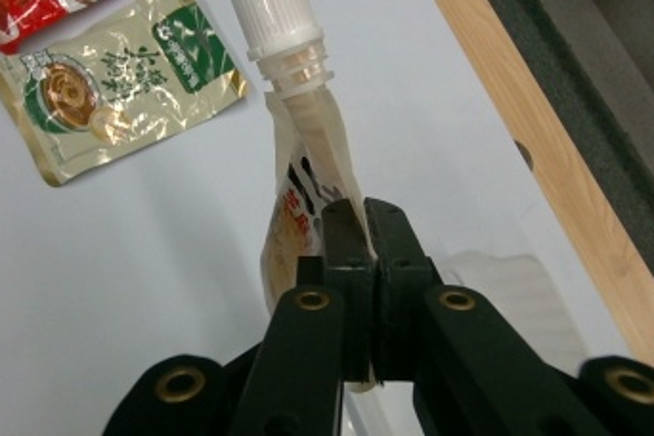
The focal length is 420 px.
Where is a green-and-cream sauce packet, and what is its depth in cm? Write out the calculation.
Location: (127, 85)
Endpoints: (18, 123), (216, 36)
Span in the image = sqrt((216 - 18)^2 + (123 - 36)^2) = 216 px
Real span: about 17.4 cm
Depth = focal length * real span / span in the image = 420 * 17.4 / 216 = 33.8 cm
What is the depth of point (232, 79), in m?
0.363
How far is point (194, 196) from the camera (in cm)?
34.1
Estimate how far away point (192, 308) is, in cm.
31.8
